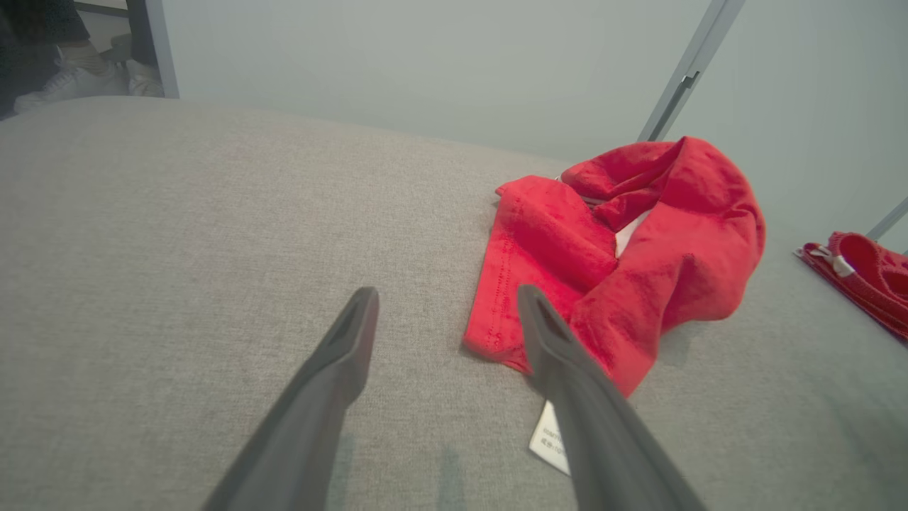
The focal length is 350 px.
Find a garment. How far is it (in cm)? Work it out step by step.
Location: (638, 249)
Opposite edges: (491, 229), (745, 287)
Apparent span = sqrt((745 - 491)**2 + (287 - 229)**2) = 261 px
Physical span ~ 15.7 cm
Depth = focal length * physical span / apparent span = 350 * 15.7 / 261 = 21.1 cm
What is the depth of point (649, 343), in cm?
18.1
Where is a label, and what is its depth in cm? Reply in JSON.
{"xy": [548, 441], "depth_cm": 16.4}
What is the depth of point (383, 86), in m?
0.647
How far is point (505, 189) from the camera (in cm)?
27.1
